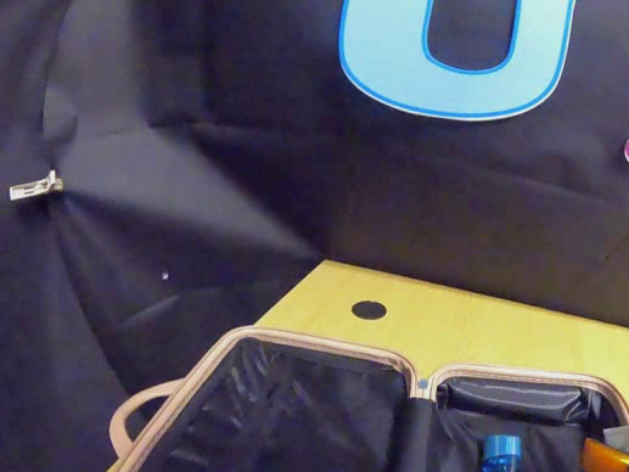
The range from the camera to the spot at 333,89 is 52cm.
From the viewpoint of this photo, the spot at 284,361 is 43cm away.
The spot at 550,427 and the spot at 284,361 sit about 32cm from each other.
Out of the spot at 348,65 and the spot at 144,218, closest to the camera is the spot at 348,65.
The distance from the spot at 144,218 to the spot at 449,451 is 64cm.
